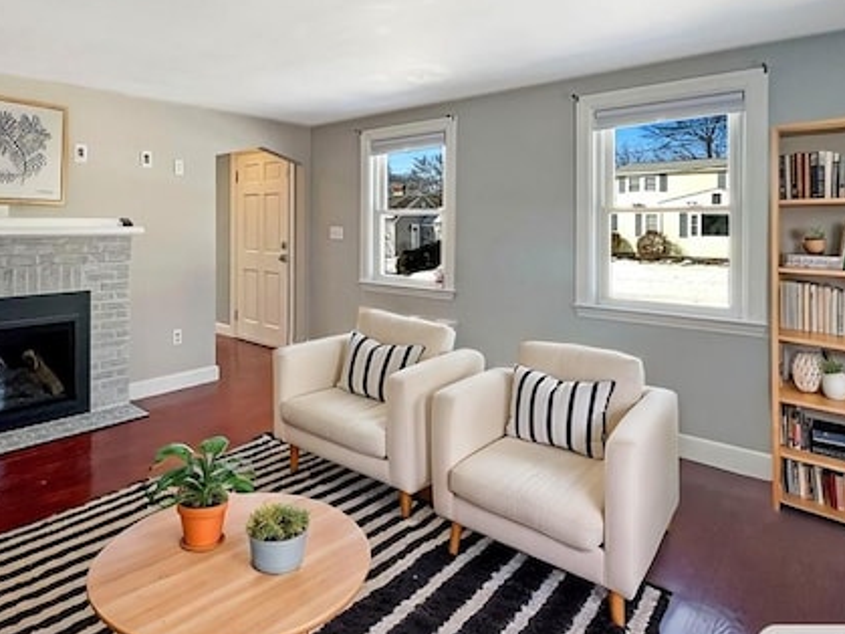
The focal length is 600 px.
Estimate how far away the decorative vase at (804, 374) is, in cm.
289.1
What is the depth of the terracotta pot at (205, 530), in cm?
177.4
